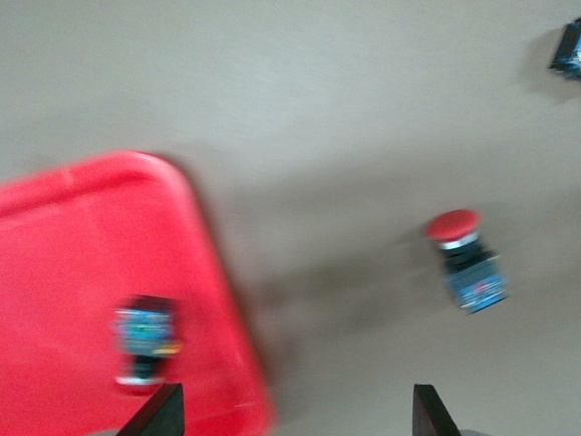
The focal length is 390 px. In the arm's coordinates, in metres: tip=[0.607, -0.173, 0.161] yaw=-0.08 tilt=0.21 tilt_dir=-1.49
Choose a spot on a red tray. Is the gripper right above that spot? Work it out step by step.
Red tray: pixel (103, 230)
Going straight down, the gripper lands at: (304, 262)
Offset right in the picture ≈ -0.158 m
Offset up in the picture ≈ 0.033 m
Picture right, in the arm's axes = (cos(yaw), sin(yaw)) = (cos(-0.08), sin(-0.08)) = (0.997, -0.080)
Picture up, in the arm's axes = (-sin(yaw), cos(yaw)) = (0.080, 0.997)
Move = offset right * picture right + offset up * picture up = -0.158 * (0.997, -0.080) + 0.033 * (0.080, 0.997) = (-0.155, 0.046) m
New position = tip + move = (0.607, -0.173) + (-0.155, 0.046) = (0.452, -0.127) m
Length of the move = sqrt((-0.155)^2 + 0.046^2) = 0.162 m
Lined up (within 0.02 m)? 0.162 >= 0.02, so no
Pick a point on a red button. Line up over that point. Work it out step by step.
Red button: pixel (458, 223)
Going straight down, the gripper lands at: (304, 262)
Offset right in the picture ≈ 0.123 m
Offset up in the picture ≈ 0.033 m
Picture right, in the arm's axes = (cos(yaw), sin(yaw)) = (cos(-0.08), sin(-0.08)) = (0.997, -0.080)
Picture up, in the arm's axes = (-sin(yaw), cos(yaw)) = (0.080, 0.997)
Move = offset right * picture right + offset up * picture up = 0.123 * (0.997, -0.080) + 0.033 * (0.080, 0.997) = (0.125, 0.023) m
New position = tip + move = (0.607, -0.173) + (0.125, 0.023) = (0.732, -0.150) m
Length of the move = sqrt(0.125^2 + 0.023^2) = 0.127 m
Lined up to begin with (within 0.02 m)? 0.127 >= 0.02, so no
